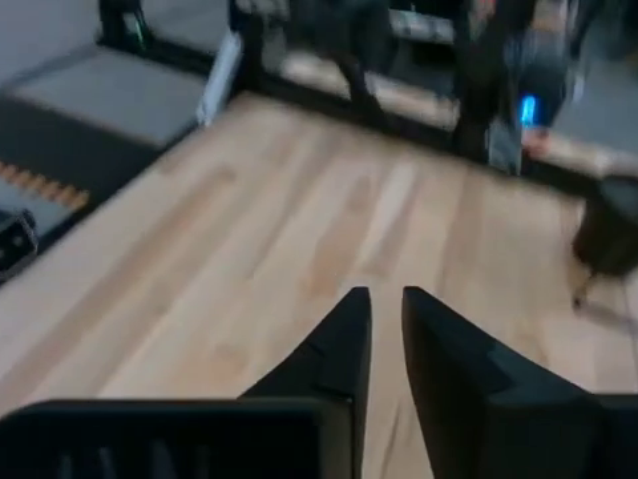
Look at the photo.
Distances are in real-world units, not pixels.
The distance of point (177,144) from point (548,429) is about 23.8 inches.
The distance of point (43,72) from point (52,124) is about 6.4 inches.
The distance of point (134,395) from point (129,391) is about 0.2 inches.
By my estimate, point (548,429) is 1.7 inches from the camera.
